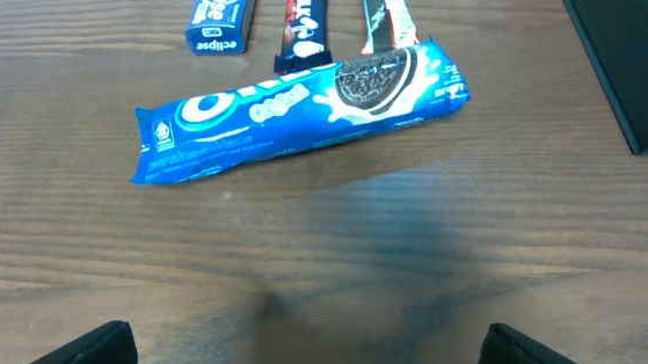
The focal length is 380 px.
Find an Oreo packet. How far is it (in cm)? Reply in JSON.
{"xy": [339, 102], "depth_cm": 19.3}
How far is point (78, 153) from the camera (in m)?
0.237
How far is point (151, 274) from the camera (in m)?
0.196
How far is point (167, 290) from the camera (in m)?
0.191
